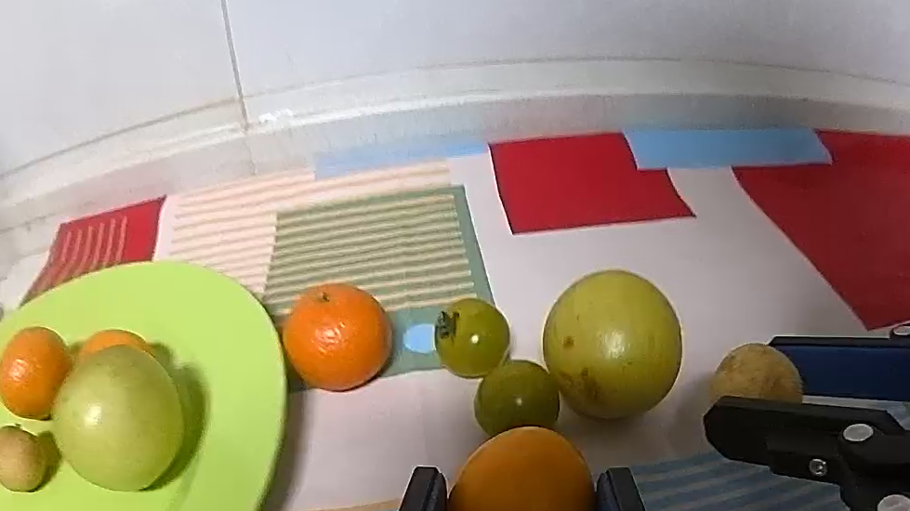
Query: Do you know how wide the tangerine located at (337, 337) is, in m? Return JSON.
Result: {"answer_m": 0.040}
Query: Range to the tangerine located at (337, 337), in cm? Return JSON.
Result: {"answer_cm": 19.7}
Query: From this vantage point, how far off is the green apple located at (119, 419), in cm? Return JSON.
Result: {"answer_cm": 14.8}
